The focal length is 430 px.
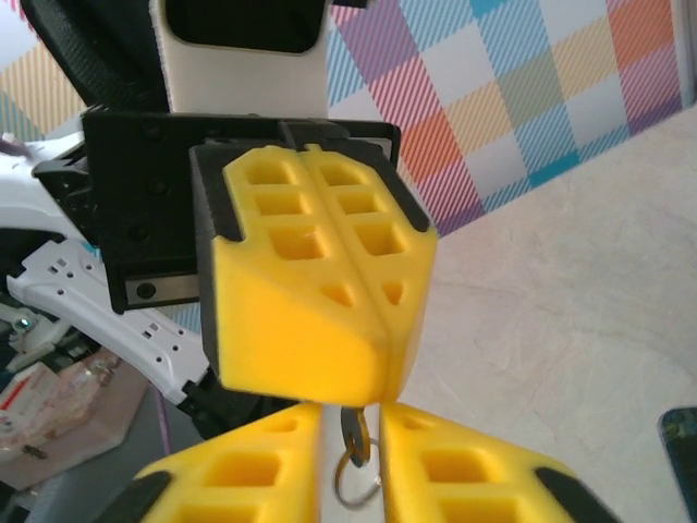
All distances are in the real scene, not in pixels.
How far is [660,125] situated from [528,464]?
2.420 feet

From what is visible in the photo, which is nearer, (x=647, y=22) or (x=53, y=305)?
(x=53, y=305)

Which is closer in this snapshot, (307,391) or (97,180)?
(307,391)

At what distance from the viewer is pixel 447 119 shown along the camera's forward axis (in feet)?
2.15

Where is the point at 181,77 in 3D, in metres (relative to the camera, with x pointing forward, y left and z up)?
(0.113, 0.043, 0.049)

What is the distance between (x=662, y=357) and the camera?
0.37m

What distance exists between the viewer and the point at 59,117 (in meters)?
0.59

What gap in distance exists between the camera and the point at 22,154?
0.28 m

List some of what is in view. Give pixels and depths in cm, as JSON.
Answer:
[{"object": "carton", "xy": [44, 408], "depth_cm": 72.0}]

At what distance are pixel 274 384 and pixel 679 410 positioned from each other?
0.969 feet

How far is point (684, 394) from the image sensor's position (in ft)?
1.11

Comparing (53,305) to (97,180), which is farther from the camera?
(53,305)

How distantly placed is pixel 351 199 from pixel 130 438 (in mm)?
740

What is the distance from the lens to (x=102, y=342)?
411 mm

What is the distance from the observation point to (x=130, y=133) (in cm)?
11.1

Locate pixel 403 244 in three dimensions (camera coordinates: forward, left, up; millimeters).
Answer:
(93, -13, 4)

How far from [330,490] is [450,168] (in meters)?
0.50

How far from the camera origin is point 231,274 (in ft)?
0.26
